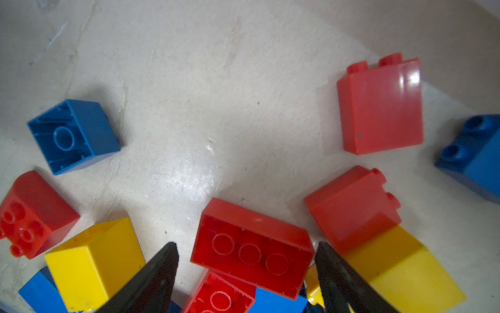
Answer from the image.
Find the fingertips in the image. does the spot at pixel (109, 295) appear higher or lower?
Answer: lower
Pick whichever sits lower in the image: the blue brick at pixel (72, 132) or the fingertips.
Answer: the fingertips
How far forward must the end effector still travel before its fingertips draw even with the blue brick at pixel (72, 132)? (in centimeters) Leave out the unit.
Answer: 3.7
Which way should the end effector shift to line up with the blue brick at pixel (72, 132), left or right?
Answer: left
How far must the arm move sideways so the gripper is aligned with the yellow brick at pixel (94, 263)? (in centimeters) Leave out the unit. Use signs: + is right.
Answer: -8.9
